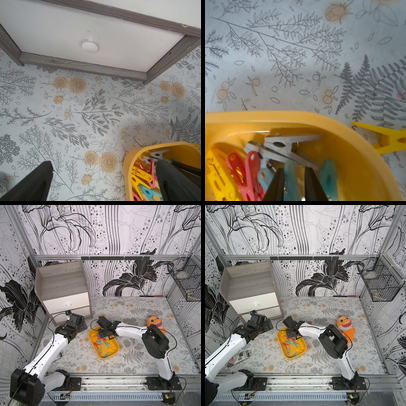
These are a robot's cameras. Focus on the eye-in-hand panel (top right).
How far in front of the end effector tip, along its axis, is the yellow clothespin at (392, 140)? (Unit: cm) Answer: 1.7 cm.
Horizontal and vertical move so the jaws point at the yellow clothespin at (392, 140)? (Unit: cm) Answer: 8.3 cm to the right, 1.9 cm up.
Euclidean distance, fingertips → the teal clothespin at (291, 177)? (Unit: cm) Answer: 0.4 cm.
